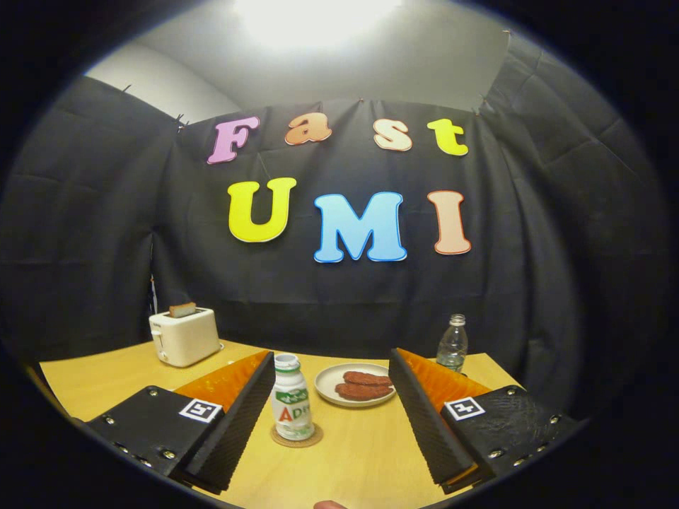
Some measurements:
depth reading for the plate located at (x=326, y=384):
46.7 cm
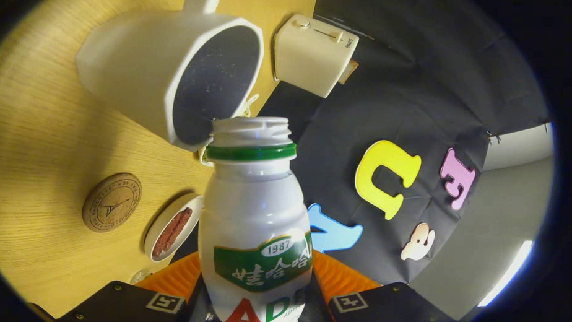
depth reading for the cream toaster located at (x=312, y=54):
39.2 cm
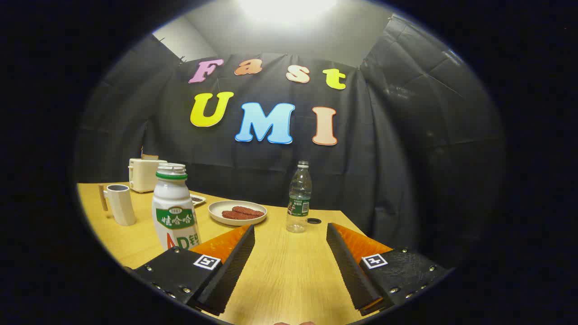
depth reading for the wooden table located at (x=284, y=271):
20.5 cm
